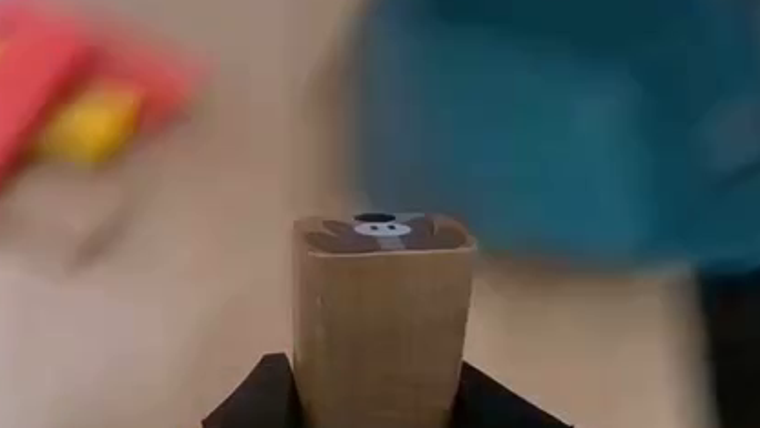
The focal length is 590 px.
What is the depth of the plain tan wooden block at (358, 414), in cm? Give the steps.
Physical size ≈ 2.1 cm
Edge pixels: (305, 414), (449, 414)
Apparent size = 449 − 305 = 144 px
Depth = focal length × physical size / apparent size = 590 × 2.1 / 144 = 8.6 cm
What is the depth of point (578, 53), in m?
0.32
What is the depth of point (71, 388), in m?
0.21
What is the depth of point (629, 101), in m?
0.33
